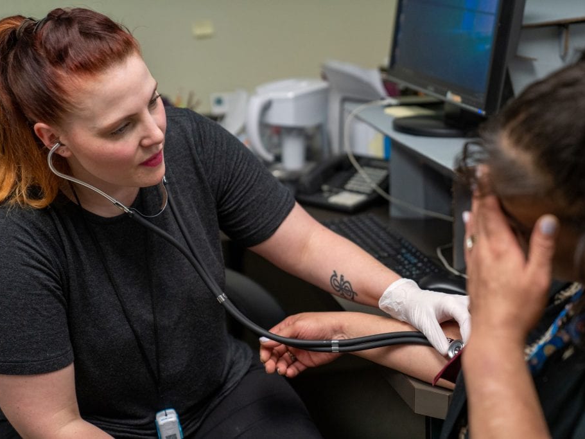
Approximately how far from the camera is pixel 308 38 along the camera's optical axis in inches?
97.4

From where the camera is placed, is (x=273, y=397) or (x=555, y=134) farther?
(x=273, y=397)

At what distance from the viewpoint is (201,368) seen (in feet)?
4.22

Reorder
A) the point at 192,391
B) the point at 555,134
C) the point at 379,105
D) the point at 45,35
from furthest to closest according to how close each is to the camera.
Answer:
1. the point at 379,105
2. the point at 192,391
3. the point at 45,35
4. the point at 555,134

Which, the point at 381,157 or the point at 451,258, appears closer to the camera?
the point at 451,258

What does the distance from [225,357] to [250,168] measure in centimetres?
38

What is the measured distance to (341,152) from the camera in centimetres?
220

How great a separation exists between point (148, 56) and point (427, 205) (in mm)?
1154

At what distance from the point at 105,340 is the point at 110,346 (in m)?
0.01

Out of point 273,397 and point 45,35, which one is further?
point 273,397

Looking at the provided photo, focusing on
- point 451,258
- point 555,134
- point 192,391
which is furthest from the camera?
point 451,258

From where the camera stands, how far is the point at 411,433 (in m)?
1.20

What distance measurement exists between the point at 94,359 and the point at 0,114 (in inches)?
17.3

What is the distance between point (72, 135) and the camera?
107 centimetres

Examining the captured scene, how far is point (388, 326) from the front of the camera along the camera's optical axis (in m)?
1.16

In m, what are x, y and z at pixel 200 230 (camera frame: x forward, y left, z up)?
(1.28, 0.17, -0.02)

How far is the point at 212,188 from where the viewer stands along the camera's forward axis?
51.3 inches

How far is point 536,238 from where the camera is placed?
2.35 ft

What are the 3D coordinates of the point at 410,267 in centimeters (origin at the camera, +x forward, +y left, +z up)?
(143, -25, -10)

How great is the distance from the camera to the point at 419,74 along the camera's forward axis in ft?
5.87

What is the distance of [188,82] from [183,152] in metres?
1.22

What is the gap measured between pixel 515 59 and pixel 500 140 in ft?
2.88

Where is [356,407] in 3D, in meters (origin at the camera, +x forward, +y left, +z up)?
(1.50, -0.14, -0.41)
